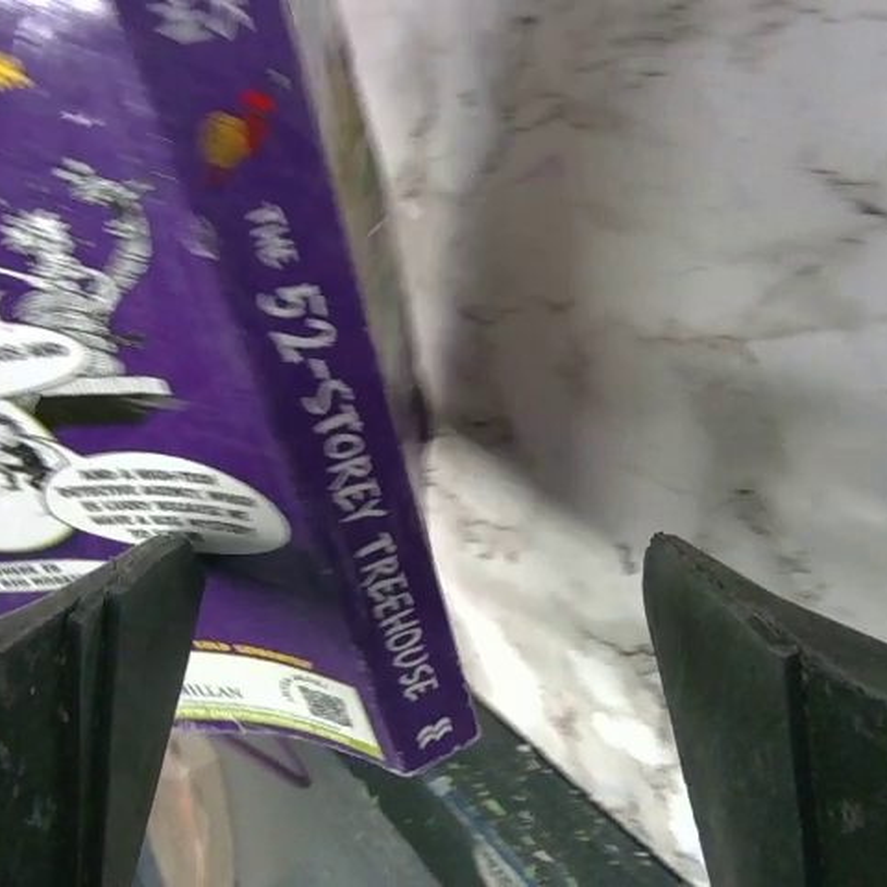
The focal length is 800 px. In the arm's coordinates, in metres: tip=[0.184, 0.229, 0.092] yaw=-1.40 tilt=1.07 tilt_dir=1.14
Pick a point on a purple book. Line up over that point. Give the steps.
Purple book: at (36, 324)
Spot straight below the gripper: (417, 549)
Offset right in the picture ≈ -0.025 m
Offset up in the picture ≈ 0.045 m
Picture right, in the arm's axes = (cos(yaw), sin(yaw)) = (cos(-1.40), sin(-1.40)) = (0.170, -0.985)
Picture up, in the arm's axes = (-sin(yaw), cos(yaw)) = (0.985, 0.170)
Move = offset right · picture right + offset up · picture up = -0.025 · (0.170, -0.985) + 0.045 · (0.985, 0.170) = (0.040, 0.032) m
Goal = tip + move = (0.184, 0.229) + (0.040, 0.032) = (0.224, 0.261) m
Distance to move = √(0.040² + 0.032²) = 0.051 m
Lined up before moving (within 0.02 m)? 0.051 ≥ 0.02, so no
